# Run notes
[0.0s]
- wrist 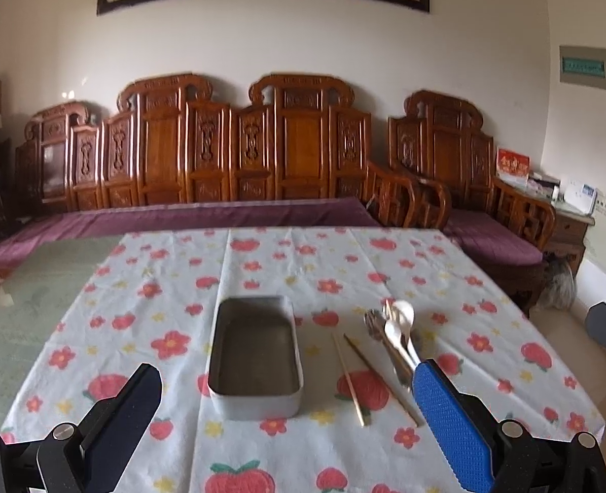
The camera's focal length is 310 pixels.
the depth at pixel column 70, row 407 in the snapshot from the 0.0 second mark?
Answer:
0.316m
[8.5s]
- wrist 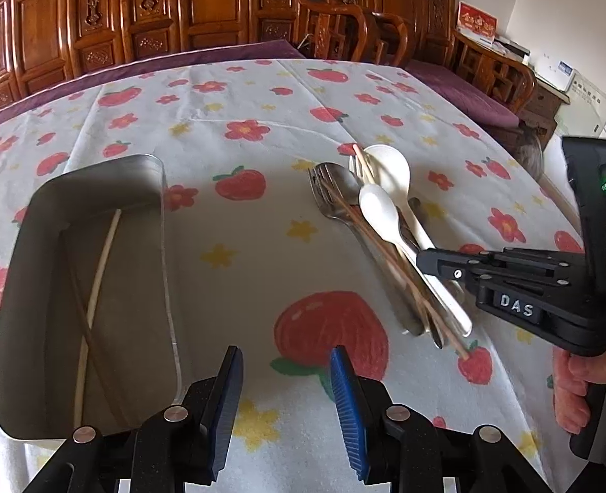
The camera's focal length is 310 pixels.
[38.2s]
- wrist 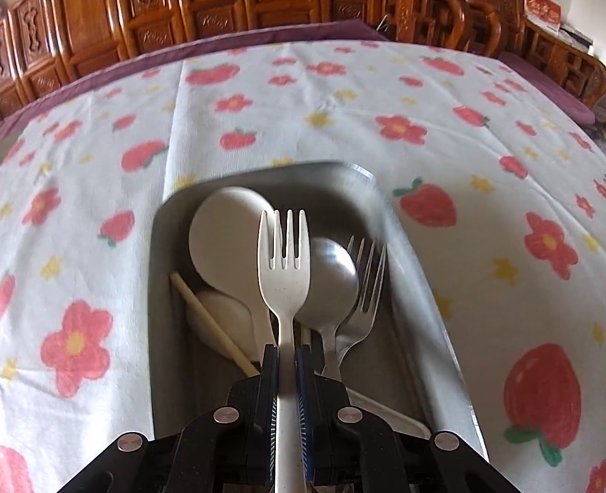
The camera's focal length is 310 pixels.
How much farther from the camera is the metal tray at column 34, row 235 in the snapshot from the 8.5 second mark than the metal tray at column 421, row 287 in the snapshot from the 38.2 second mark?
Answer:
0.049m
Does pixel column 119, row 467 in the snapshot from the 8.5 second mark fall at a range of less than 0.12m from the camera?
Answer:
yes
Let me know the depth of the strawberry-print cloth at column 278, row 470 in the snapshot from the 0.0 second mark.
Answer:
0.293m
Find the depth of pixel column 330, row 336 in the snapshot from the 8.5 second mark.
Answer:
0.203m
